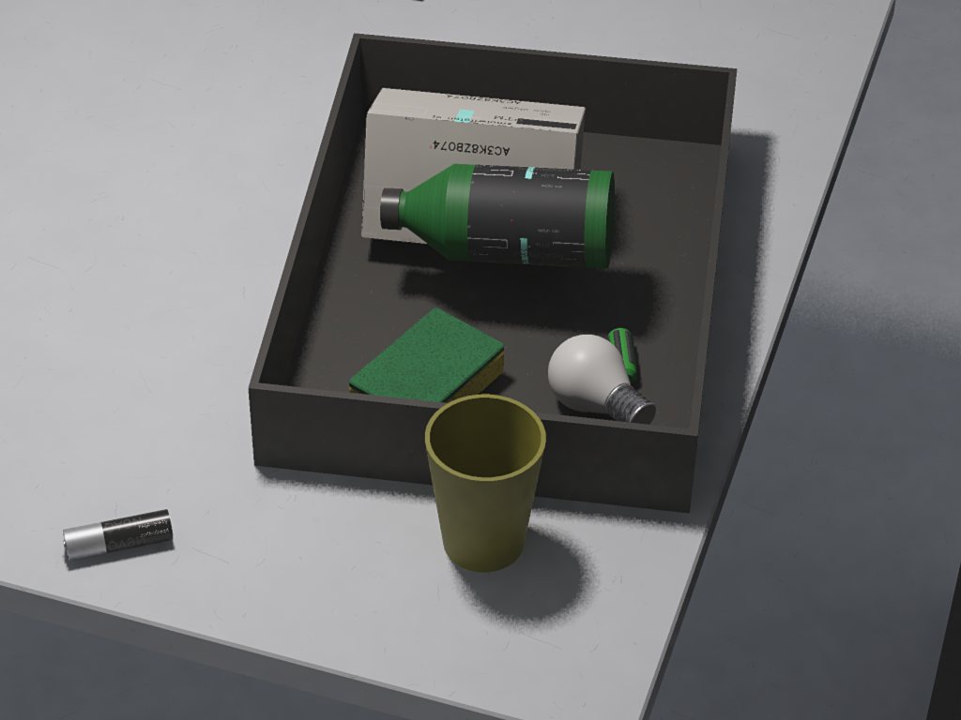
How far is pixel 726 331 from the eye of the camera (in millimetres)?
1791

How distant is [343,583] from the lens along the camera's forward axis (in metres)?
1.613

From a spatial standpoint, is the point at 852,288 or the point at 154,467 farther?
the point at 852,288

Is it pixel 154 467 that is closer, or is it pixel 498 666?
pixel 498 666

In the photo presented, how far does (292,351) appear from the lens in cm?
176.0

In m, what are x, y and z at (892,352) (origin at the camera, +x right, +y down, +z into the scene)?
(0.478, -0.009, 2.847)

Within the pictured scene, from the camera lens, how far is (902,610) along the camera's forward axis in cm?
256.5

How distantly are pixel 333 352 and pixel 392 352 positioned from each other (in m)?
0.063

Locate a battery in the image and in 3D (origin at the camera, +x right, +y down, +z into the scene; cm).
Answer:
[117,534], at (-23.9, 11.5, 161.8)

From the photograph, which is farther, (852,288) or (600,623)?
(852,288)

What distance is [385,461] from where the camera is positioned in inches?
65.67

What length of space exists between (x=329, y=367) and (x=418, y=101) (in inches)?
8.49

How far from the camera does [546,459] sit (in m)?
1.645

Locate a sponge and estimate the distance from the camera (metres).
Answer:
[434, 362], 1.714 metres

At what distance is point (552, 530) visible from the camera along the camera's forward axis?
1.649 metres

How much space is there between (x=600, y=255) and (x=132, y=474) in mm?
360

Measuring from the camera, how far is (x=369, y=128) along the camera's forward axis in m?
1.787

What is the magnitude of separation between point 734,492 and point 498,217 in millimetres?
1023

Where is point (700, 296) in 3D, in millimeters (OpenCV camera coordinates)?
(162, -47, 1813)
